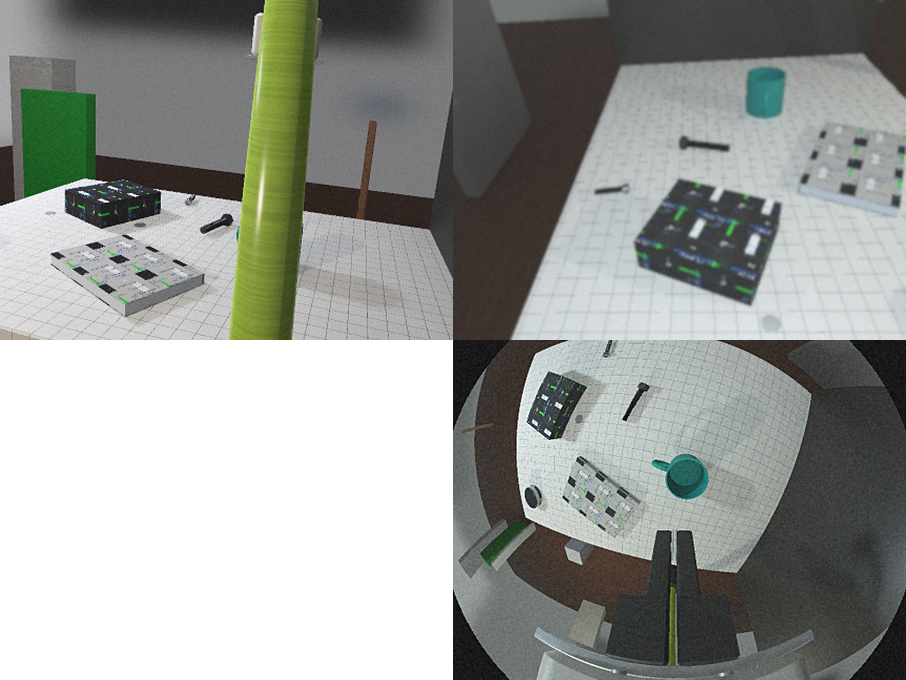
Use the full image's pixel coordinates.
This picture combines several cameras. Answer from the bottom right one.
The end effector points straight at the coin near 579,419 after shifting 25.7 centimeters to the left and 15.5 centimeters up.
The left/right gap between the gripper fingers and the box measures 29.4 centimeters to the left.
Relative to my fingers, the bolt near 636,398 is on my left.
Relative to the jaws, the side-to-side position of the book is 21.2 centimeters to the left.
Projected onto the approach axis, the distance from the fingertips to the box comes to 21.9 centimeters.
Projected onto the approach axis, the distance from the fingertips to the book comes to 25.0 centimeters.
